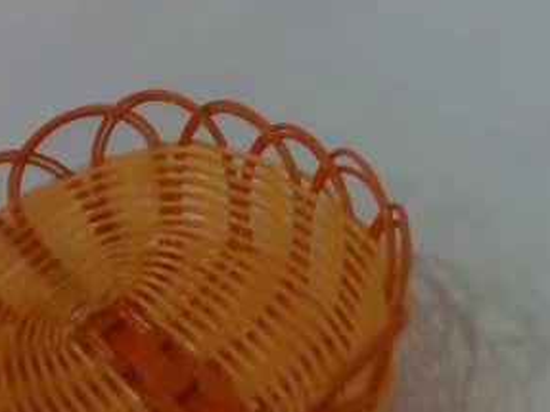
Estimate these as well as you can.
Q1. At which pixel can you see the basket, and how far away, in millimeters?
A1. column 140, row 324, 354 mm

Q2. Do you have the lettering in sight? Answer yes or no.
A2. no

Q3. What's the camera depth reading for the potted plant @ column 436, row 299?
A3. can't see any potted plant

